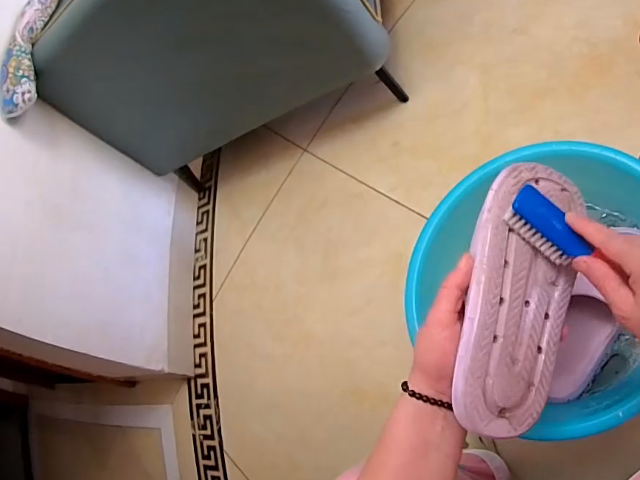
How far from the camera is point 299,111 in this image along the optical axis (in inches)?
52.23

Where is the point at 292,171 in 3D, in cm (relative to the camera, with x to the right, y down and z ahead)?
(-7.9, -18.7, 126.3)

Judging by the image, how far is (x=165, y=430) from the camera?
1.290 m

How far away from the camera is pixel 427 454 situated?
328 millimetres

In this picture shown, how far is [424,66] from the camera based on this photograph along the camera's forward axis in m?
1.104

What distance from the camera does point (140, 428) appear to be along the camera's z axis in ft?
4.558

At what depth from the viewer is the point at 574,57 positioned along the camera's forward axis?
0.846 meters

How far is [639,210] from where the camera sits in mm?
451

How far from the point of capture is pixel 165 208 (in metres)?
1.353

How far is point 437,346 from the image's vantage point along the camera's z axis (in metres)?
0.338
